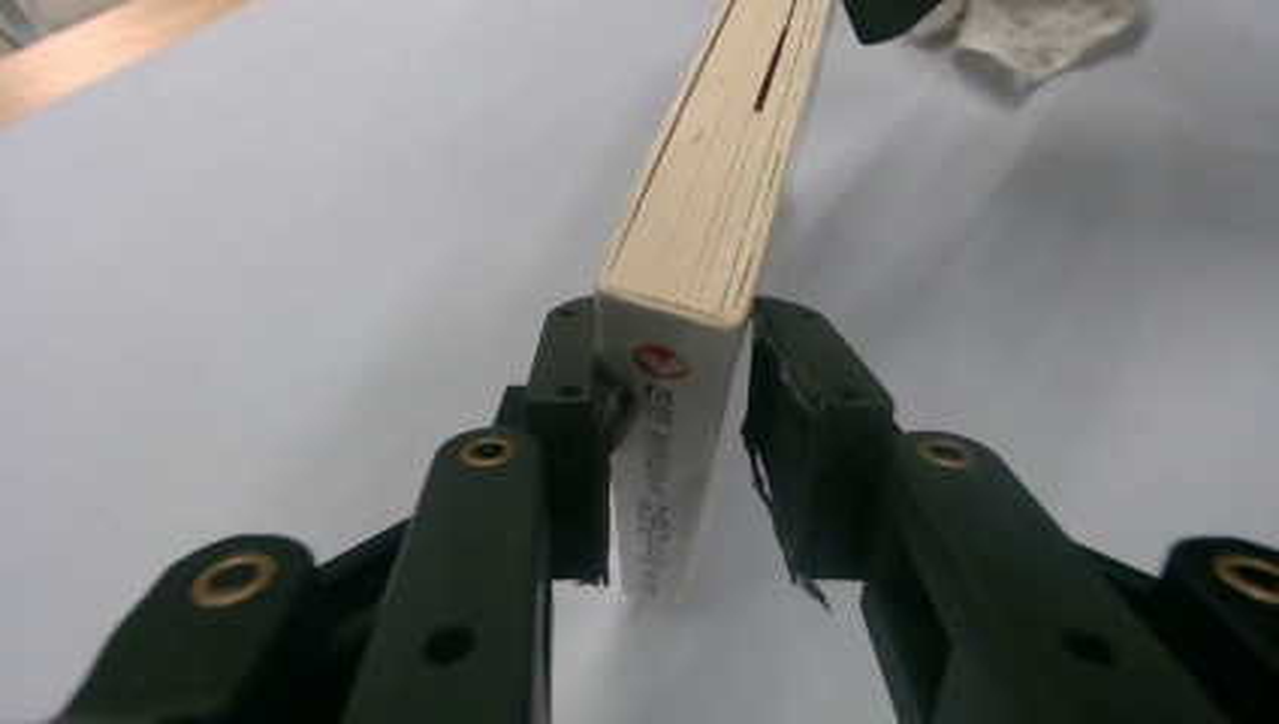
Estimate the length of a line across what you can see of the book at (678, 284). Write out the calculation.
Physical size: about 1.9 cm
Opposite edges: (604, 266), (750, 303)
Size in the image = sqrt((750 - 604)^2 + (303 - 266)^2) = 151 px
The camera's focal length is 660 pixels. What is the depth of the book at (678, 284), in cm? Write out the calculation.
Distance = focal length * physical size / size in the image = 660 * 1.9 / 151 = 8.3 cm
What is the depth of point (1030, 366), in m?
0.230
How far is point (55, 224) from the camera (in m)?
0.267
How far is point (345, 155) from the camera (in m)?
0.288
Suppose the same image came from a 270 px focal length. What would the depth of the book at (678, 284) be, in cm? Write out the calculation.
Distance = focal length * physical size / size in the image = 270 * 1.9 / 151 = 3.4 cm
